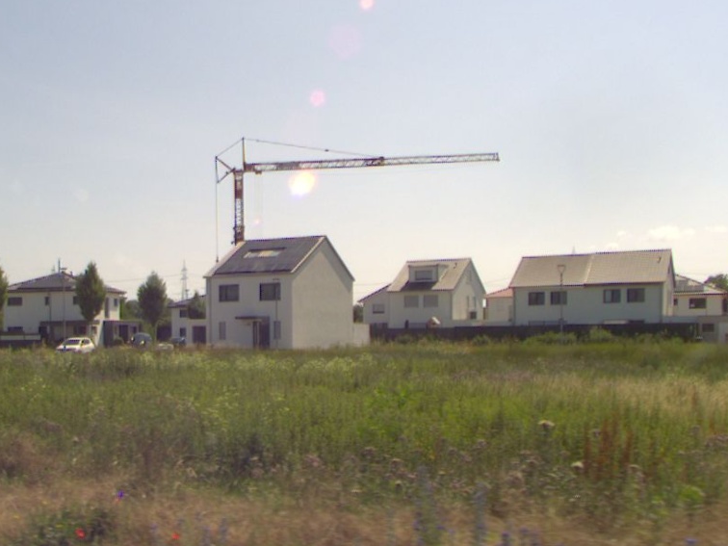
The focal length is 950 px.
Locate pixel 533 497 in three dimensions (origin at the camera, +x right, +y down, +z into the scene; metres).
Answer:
(1.34, 1.75, 7.95)

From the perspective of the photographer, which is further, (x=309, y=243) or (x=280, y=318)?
(x=309, y=243)

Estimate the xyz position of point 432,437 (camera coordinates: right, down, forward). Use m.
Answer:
(0.93, 2.24, 13.64)

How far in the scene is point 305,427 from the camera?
46.1 feet

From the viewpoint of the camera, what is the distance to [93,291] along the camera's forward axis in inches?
2441

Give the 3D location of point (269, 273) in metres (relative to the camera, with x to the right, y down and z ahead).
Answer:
(-7.50, 0.00, 73.82)

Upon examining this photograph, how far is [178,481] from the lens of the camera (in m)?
7.55

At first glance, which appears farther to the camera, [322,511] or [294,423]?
[294,423]

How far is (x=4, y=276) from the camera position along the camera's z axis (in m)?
48.0

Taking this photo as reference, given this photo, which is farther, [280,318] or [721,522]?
[280,318]

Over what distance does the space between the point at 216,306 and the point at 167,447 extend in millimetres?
68286

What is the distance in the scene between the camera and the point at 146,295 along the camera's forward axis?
77.0 meters

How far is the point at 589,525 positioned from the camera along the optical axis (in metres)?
6.16

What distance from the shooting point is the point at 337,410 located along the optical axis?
15718 millimetres

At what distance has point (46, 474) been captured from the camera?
818cm

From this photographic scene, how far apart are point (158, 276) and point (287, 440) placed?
221ft

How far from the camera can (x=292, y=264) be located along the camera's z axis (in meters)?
74.2

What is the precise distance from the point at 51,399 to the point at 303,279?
192 feet

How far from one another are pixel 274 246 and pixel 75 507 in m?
73.4

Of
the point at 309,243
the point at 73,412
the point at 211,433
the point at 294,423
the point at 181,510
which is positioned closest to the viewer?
the point at 181,510

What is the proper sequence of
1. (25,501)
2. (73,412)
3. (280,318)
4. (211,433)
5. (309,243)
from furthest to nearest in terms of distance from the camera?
(309,243)
(280,318)
(73,412)
(211,433)
(25,501)

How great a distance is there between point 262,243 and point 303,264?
6.36m

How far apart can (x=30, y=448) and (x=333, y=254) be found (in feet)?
238
